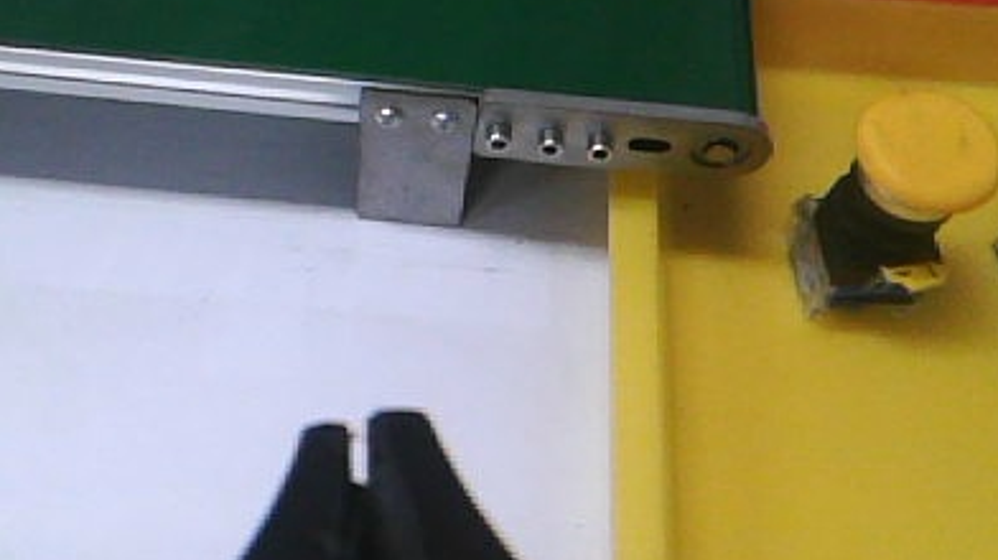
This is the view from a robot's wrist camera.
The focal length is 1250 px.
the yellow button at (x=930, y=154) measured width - 0.036 metres.
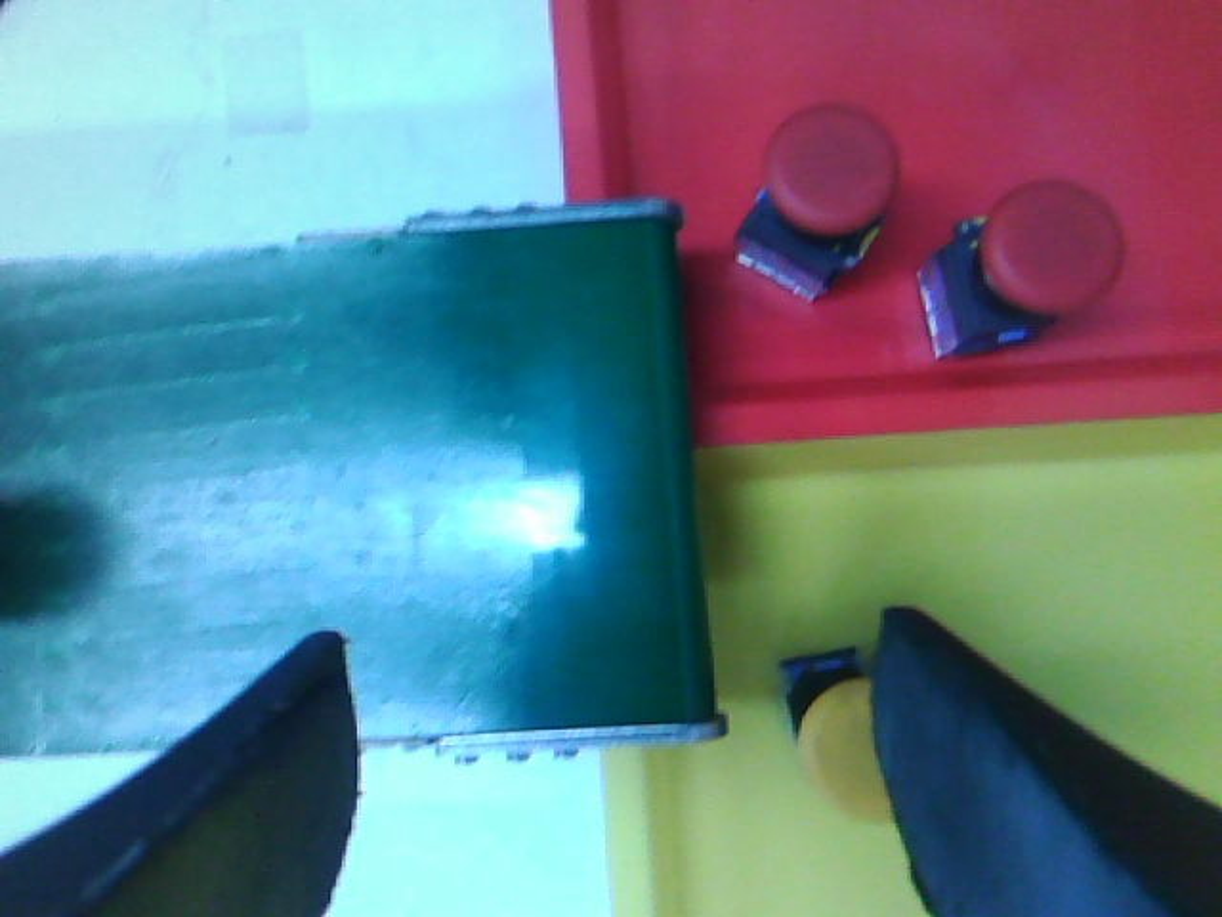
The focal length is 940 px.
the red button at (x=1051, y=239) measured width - 0.038 metres.
